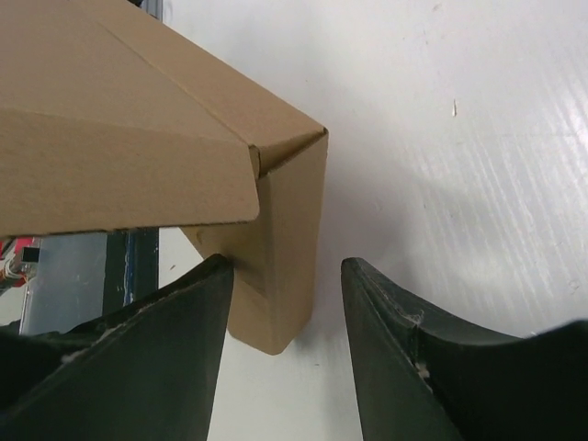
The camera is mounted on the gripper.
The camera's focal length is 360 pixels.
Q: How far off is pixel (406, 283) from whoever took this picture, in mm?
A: 178 millimeters.
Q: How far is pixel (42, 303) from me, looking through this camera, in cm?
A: 63.8 centimeters.
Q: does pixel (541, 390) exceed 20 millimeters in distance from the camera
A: Yes.
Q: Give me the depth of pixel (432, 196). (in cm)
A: 17.7 centimeters.
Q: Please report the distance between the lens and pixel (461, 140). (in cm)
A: 17.2 centimeters.
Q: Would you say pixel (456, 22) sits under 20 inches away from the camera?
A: Yes.
